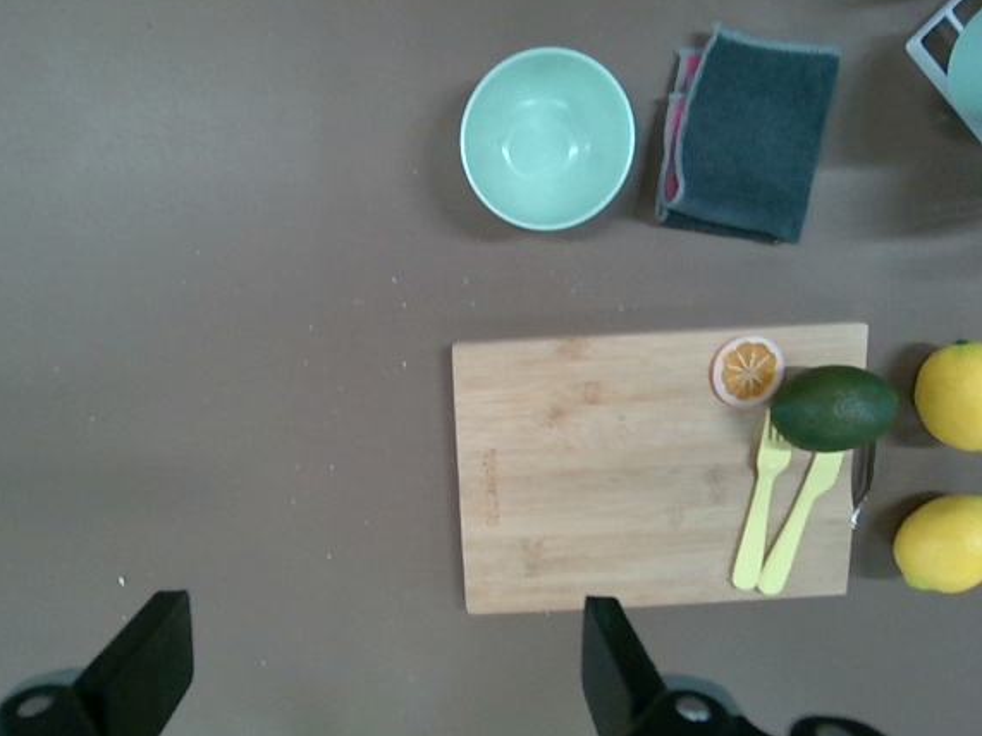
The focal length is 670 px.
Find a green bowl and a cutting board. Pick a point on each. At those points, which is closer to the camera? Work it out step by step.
Green bowl: pixel (549, 126), depth ~ 49.1 cm
Cutting board: pixel (607, 468), depth ~ 54.5 cm
Depths: 49.1 < 54.5
Answer: green bowl
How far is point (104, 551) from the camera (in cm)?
58.4
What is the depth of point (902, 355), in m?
0.535
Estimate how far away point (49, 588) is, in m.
0.593
